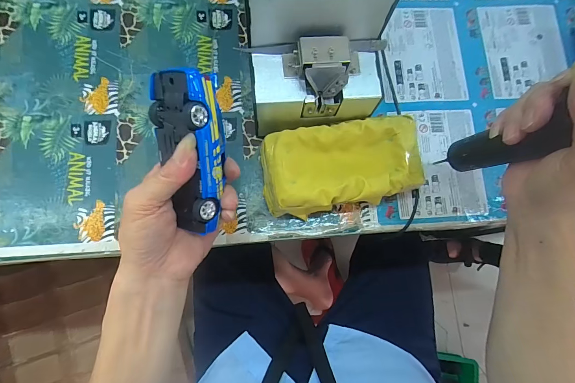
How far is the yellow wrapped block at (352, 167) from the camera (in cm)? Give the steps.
Endpoints: (262, 180), (420, 155)
True size ≈ 17.4 cm
Size in the image = sqrt((420 - 262)^2 + (180 - 155)^2) = 160 px
Focal length ≈ 310 px
Distance from the camera = focal length * true size / size in the image = 310 * 17.4 / 160 = 33.7 cm
